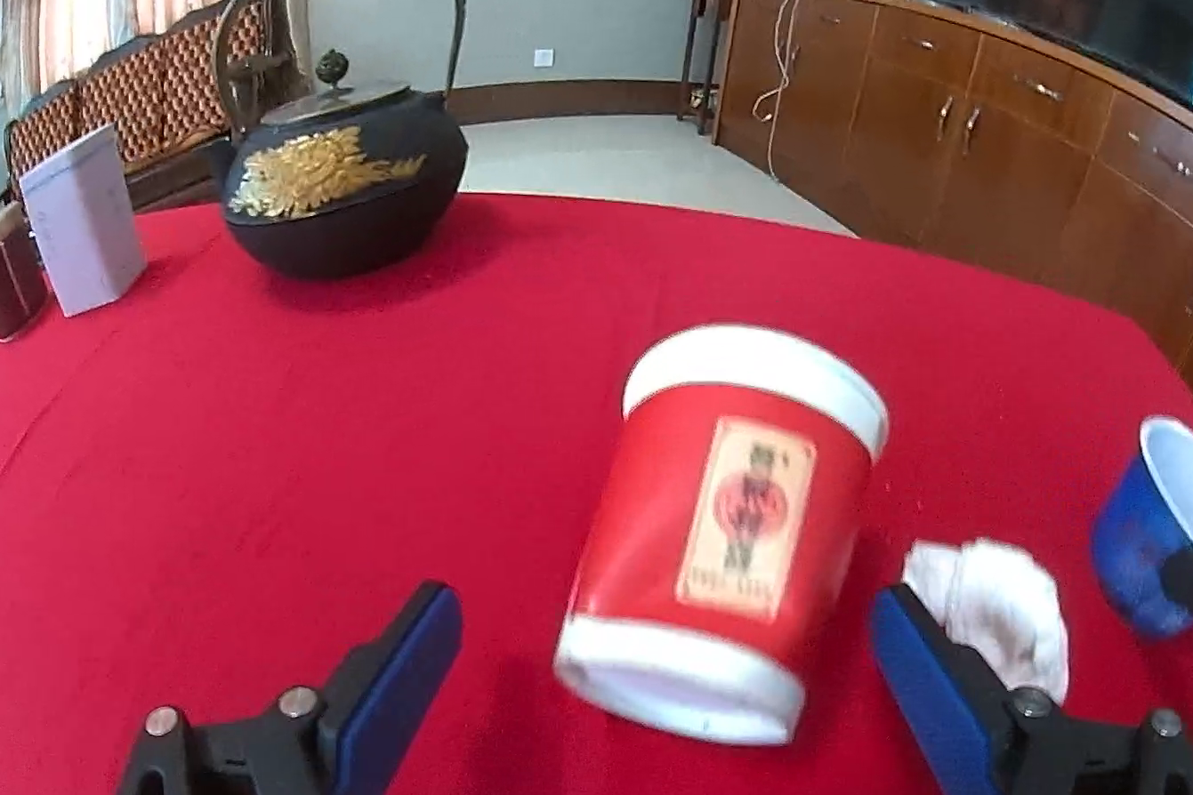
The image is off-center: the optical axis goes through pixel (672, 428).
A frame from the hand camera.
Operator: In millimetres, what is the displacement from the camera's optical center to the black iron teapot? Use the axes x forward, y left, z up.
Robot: 198, 146, 120
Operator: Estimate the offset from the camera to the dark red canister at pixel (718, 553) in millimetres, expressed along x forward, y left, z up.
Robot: 99, -11, -21
